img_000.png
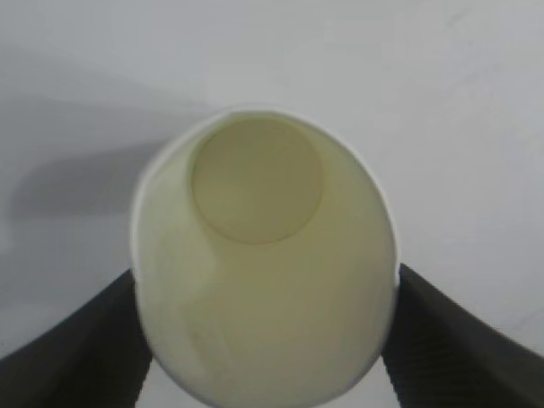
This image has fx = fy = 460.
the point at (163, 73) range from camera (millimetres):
219
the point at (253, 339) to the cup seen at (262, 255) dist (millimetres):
46
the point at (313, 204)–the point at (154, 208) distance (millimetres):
67
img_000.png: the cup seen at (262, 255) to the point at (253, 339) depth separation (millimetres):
42
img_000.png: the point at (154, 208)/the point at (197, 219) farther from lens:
point at (197, 219)
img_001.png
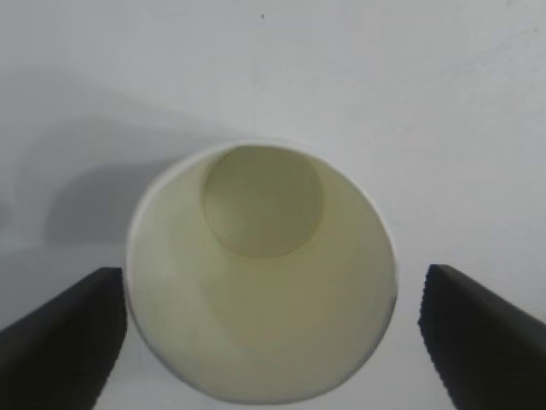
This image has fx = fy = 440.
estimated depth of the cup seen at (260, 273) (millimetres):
185
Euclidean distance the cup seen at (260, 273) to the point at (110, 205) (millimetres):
84
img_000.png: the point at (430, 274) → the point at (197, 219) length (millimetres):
136
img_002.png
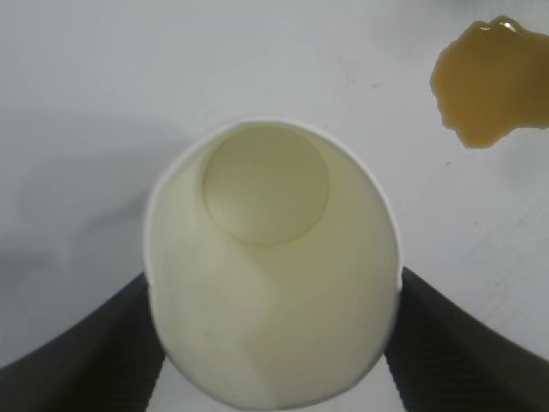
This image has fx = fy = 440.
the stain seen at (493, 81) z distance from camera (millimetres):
255
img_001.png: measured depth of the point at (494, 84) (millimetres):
210
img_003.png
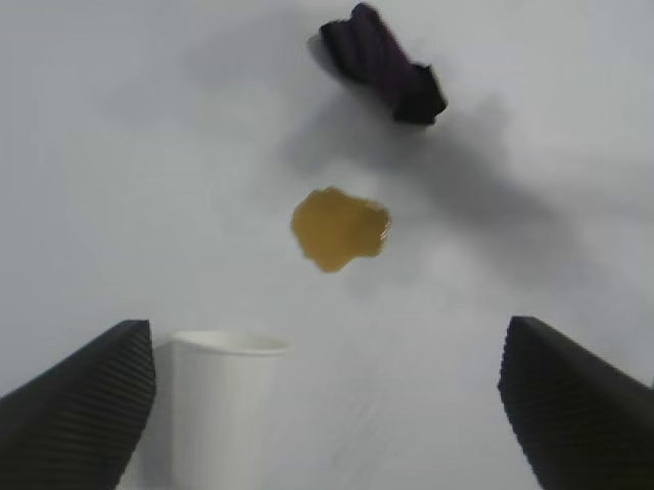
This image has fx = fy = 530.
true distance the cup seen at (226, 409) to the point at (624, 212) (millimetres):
387
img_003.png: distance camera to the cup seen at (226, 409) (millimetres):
342
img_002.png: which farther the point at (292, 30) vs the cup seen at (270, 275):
point at (292, 30)
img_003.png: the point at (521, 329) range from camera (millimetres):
116
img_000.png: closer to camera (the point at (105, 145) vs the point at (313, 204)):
point at (313, 204)
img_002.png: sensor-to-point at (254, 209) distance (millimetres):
179
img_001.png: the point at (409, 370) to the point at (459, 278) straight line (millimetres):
149
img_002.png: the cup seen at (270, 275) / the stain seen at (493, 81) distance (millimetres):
179
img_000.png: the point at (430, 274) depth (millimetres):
245
